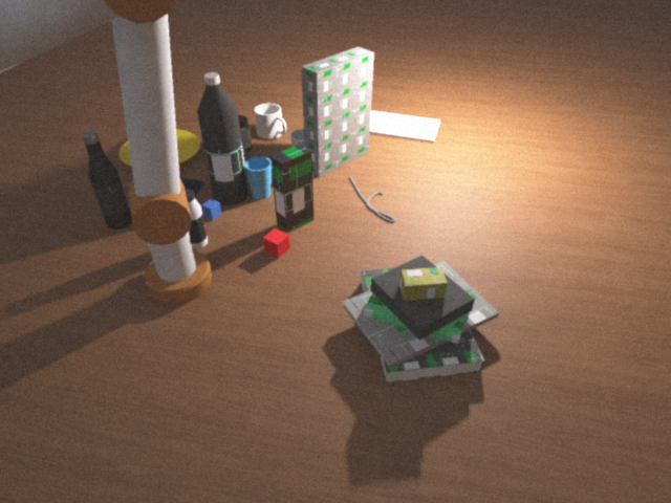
Report the depth value at the box at [293, 188].
1112 mm.
Report the depth value at the bottle at [196, 222].
1094 mm.
Report the depth value at the cup at [259, 176].
1228 mm.
Report the depth value at the block at [276, 243].
1090 mm.
Report the depth value at pixel [121, 158].
1390 mm.
